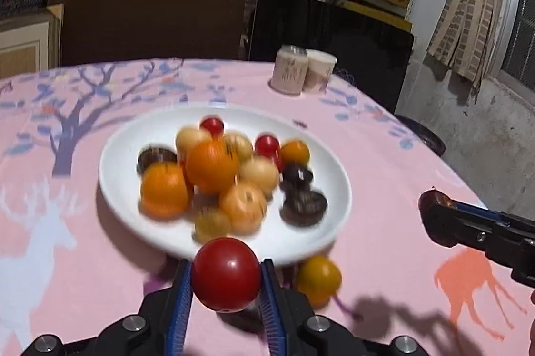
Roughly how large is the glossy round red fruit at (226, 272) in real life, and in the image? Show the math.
Actual size ≈ 3.0 cm
Edge pixels: (226, 237), (226, 312)
Apparent size = 312 - 237 = 75 px
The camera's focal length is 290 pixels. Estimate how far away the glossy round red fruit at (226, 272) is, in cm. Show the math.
Depth = focal length × actual size / apparent size = 290 × 3.0 / 75 = 11.6 cm
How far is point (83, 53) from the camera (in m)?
1.088
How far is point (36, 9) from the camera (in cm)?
93.0
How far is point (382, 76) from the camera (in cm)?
142.9
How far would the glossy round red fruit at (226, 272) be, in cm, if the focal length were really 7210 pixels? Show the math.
Depth = focal length × actual size / apparent size = 7210 × 3.0 / 75 = 288.4 cm
